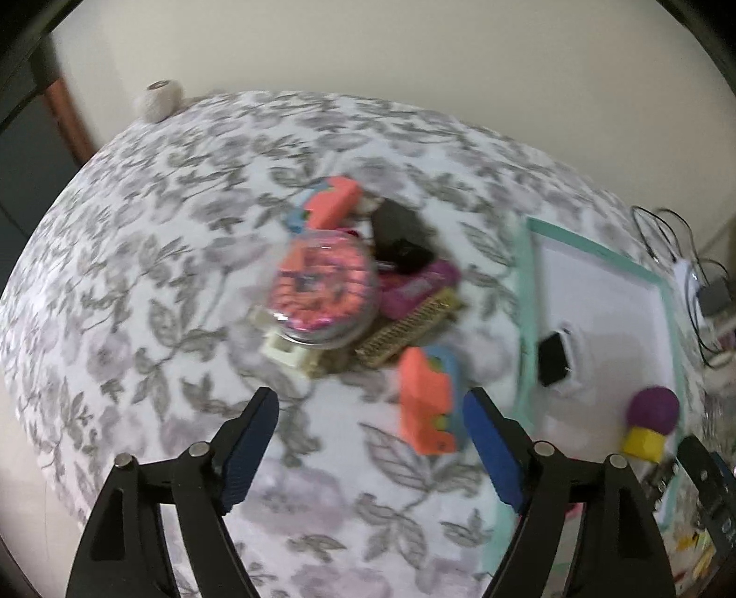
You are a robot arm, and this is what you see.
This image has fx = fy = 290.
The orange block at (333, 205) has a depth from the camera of 23.7 cm.
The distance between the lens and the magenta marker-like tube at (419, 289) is 19.3 cm.
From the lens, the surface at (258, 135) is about 33.5 cm away.
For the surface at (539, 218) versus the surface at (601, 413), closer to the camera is the surface at (601, 413).
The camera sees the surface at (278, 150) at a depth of 31.2 cm.
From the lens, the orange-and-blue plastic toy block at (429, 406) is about 16.4 cm away.
